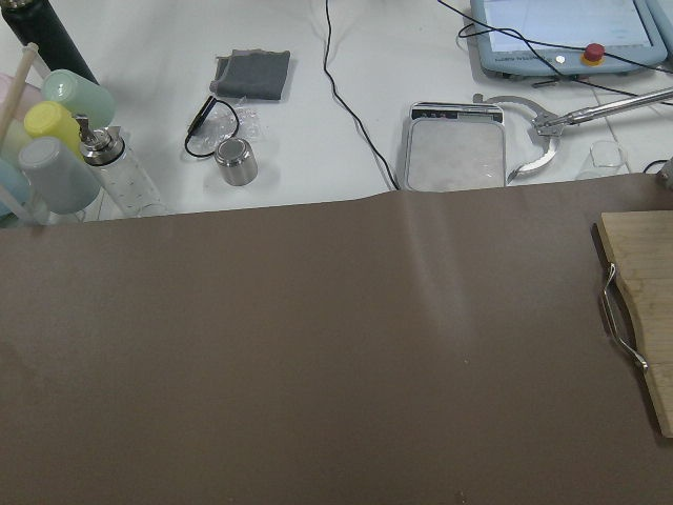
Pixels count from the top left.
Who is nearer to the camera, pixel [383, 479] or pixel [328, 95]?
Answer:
pixel [383, 479]
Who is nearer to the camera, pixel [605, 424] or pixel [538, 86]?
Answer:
pixel [605, 424]
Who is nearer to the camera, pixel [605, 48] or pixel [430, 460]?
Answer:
pixel [430, 460]
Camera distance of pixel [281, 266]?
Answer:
~565 mm
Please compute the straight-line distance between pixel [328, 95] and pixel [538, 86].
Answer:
~353 mm
